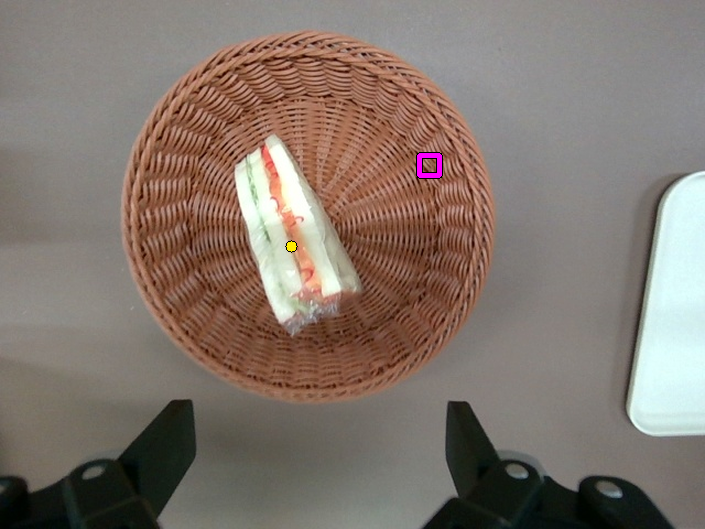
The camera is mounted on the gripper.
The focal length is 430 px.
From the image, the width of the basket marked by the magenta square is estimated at twenty-nine centimetres.
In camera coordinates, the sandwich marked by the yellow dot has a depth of twenty-eight centimetres.
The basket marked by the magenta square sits thirty-six centimetres from the camera.
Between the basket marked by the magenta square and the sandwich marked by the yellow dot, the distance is fifteen centimetres.
